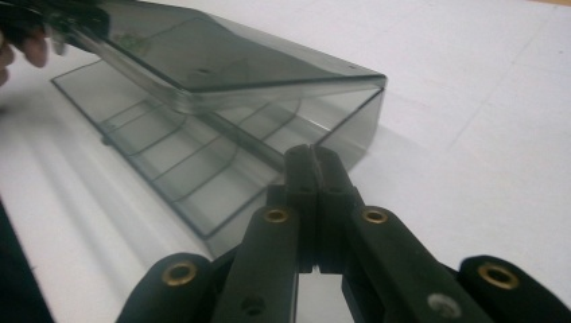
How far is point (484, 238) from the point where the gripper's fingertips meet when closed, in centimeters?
9.8

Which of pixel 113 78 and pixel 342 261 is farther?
pixel 113 78

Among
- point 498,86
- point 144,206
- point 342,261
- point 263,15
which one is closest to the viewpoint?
point 342,261

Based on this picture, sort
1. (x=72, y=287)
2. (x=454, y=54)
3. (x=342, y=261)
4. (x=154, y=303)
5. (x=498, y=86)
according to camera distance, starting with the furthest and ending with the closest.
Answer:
(x=454, y=54) → (x=498, y=86) → (x=72, y=287) → (x=342, y=261) → (x=154, y=303)

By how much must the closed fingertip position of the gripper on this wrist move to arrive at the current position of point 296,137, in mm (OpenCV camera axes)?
(-1, -22, 88)

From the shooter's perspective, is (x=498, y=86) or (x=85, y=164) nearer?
(x=85, y=164)

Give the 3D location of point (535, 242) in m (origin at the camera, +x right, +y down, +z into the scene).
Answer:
(0.120, 0.039, 0.139)

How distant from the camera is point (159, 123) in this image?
22.2cm

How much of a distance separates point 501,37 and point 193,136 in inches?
11.91

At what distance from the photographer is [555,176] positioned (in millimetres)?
164

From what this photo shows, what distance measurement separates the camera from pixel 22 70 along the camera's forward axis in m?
0.303

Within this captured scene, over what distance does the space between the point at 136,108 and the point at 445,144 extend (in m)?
0.231

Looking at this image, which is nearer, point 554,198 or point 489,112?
point 554,198

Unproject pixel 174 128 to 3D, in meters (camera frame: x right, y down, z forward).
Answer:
(-0.082, -0.024, 0.216)

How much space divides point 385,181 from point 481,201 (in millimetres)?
50

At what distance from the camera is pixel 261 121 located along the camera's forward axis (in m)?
0.215

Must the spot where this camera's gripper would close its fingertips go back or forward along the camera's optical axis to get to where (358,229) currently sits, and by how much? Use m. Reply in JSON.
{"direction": "back", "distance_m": 0.046}

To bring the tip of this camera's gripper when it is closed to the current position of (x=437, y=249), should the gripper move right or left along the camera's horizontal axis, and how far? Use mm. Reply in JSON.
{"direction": "right", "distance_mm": 64}

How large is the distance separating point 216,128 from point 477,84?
20.6cm

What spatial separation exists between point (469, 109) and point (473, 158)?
50 millimetres

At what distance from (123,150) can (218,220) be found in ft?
0.320

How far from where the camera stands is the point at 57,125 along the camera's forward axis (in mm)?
232

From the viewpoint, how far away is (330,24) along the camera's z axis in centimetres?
32.7

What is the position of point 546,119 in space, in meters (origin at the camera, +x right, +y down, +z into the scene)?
(0.177, -0.029, 0.198)

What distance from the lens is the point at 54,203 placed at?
0.578ft

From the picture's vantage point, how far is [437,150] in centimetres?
18.4

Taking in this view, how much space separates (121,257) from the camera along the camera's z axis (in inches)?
5.88
